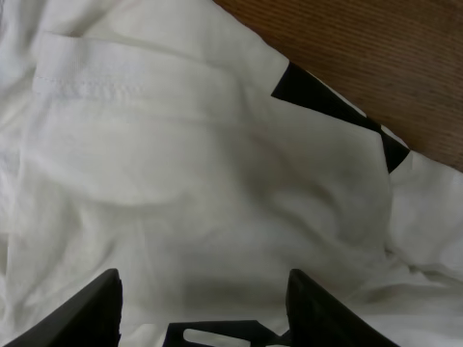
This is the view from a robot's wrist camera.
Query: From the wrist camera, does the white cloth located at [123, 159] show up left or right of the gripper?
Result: left
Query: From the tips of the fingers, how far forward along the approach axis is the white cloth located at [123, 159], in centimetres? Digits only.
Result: 6.0
